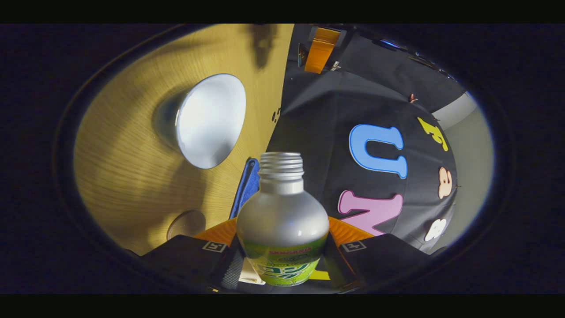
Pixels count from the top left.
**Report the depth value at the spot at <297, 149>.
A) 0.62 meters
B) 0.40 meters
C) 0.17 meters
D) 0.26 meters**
A)

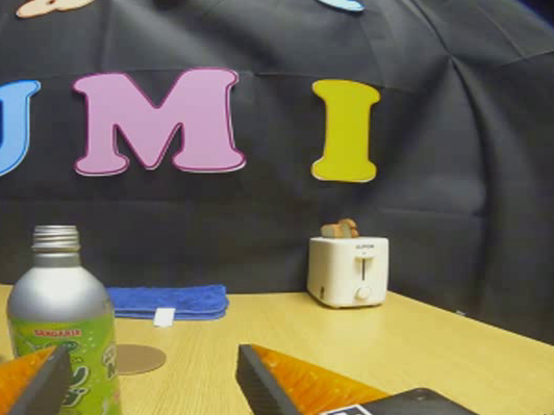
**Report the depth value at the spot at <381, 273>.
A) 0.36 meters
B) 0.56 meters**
B)

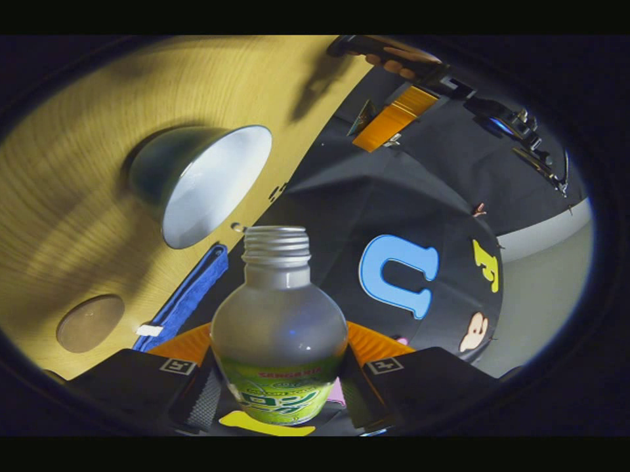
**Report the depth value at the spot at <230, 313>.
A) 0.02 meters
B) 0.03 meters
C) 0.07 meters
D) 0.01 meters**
C)

